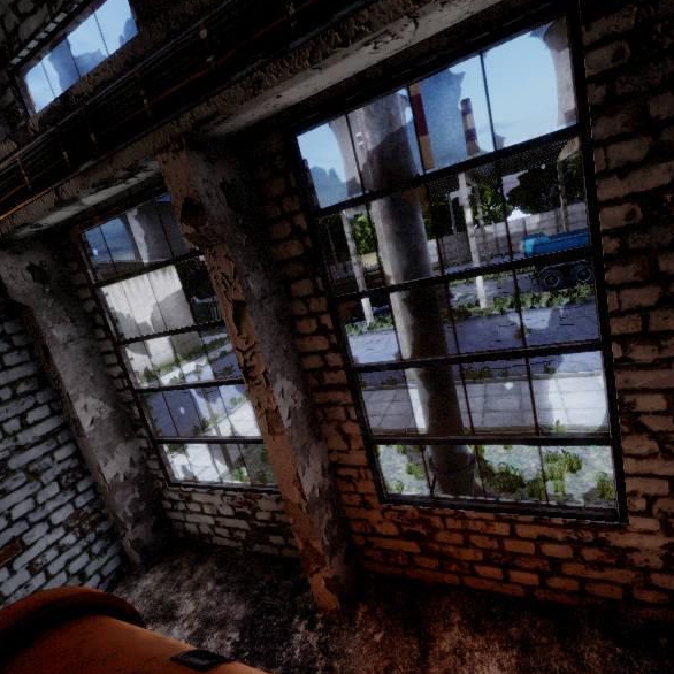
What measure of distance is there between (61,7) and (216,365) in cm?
2211

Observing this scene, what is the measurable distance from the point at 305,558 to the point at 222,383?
2.84 metres

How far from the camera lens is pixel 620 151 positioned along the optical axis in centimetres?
320

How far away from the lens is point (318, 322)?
191 inches

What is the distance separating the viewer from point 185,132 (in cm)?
363

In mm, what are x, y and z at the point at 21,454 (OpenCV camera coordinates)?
(-5175, 1926, 5901)

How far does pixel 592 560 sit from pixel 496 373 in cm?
907

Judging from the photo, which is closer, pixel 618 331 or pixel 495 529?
pixel 618 331

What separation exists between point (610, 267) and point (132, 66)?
5.08m

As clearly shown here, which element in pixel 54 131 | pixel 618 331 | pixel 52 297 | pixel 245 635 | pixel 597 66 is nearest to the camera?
pixel 597 66

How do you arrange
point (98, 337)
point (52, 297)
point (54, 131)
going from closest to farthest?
point (54, 131), point (52, 297), point (98, 337)

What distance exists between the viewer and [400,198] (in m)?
4.94

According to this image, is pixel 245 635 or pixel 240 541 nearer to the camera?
pixel 245 635

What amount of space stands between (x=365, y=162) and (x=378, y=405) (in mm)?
8267

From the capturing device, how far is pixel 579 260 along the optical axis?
21.4 metres

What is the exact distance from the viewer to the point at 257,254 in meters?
4.52

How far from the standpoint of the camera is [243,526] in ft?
22.3

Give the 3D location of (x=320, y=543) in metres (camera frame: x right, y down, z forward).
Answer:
(-0.23, 2.77, 4.96)

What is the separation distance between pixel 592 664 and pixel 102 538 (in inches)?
304

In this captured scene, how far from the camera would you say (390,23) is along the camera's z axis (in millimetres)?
2703

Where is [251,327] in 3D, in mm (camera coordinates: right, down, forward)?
(-1012, -117, 4294)

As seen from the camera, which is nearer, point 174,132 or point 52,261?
point 174,132

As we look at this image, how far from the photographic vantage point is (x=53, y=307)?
245 inches
